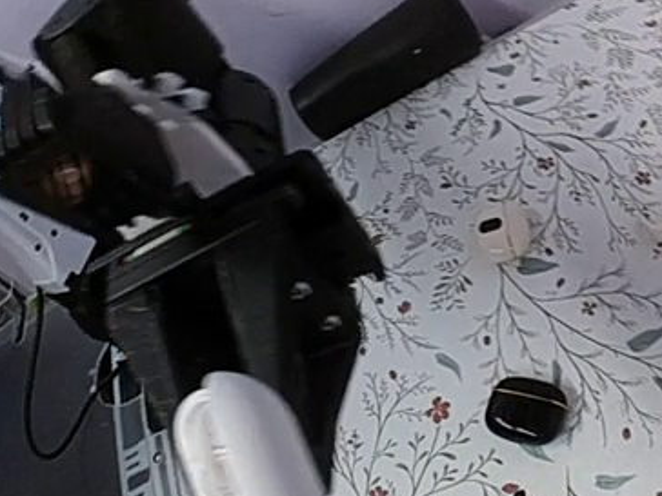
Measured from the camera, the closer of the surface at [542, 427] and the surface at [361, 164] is the surface at [542, 427].
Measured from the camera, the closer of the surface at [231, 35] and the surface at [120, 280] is the surface at [120, 280].
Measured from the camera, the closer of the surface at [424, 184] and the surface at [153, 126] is the surface at [153, 126].
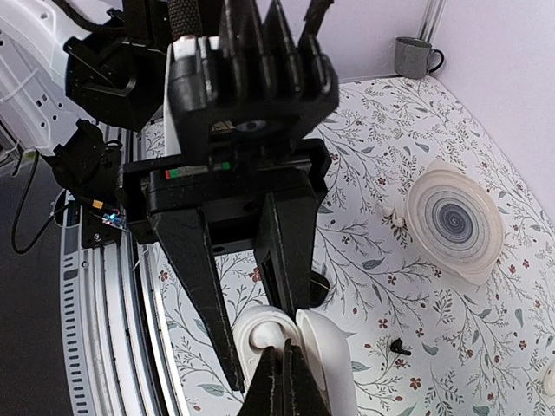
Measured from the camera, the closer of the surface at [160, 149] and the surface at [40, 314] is the surface at [40, 314].
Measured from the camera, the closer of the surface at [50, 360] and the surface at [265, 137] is the surface at [265, 137].
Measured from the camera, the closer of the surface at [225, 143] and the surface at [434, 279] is the surface at [225, 143].
